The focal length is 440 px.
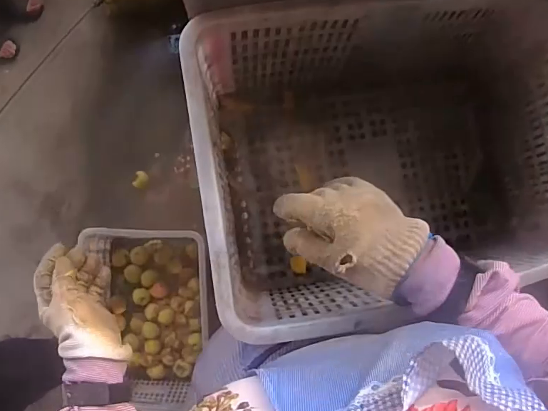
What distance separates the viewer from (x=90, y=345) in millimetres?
369

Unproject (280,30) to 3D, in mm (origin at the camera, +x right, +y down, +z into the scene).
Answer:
(14, -209, 499)

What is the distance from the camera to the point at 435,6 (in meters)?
0.496

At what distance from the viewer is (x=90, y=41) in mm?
1441

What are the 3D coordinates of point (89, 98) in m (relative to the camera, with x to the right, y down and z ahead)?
(-0.662, -0.388, 1.456)

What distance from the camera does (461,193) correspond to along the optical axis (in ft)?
2.405

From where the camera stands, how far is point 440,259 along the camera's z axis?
1.184ft

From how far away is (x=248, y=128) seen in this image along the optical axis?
71.7cm

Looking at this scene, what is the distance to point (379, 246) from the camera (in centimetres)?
36.3

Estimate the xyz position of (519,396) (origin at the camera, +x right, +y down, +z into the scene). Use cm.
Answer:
(15.1, 11.2, 21.2)

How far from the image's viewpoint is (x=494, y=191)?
72.8 centimetres

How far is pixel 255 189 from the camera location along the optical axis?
714mm
